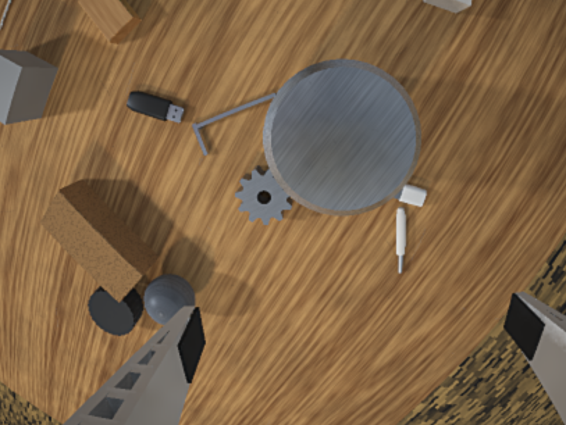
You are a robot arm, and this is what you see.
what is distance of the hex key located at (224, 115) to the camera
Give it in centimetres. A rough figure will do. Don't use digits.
twenty-six centimetres
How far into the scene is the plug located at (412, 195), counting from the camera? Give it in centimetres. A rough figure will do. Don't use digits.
twenty-six centimetres
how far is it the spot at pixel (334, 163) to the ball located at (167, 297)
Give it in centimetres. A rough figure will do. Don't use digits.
eighteen centimetres
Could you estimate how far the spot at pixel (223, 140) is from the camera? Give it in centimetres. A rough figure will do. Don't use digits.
twenty-seven centimetres
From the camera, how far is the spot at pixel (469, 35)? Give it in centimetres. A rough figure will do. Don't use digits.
twenty-three centimetres
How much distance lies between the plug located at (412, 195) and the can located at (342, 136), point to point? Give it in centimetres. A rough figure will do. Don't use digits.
thirteen centimetres
